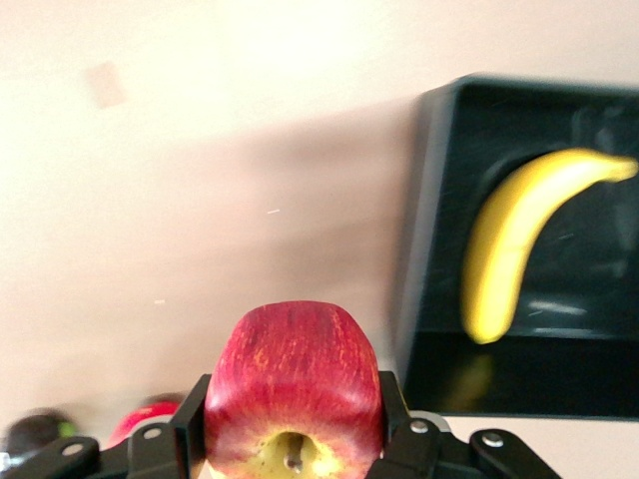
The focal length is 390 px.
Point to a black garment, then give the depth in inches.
I can't see the black garment here.

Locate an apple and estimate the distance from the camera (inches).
column 294, row 384, 5 inches

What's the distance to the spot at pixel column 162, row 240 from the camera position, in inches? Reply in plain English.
I'd estimate 14 inches.

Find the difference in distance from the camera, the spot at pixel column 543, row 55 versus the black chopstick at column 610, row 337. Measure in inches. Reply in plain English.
No black chopstick in view, so I can't say.

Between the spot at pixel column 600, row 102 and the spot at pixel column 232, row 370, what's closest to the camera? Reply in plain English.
The spot at pixel column 232, row 370 is nearer the lens.

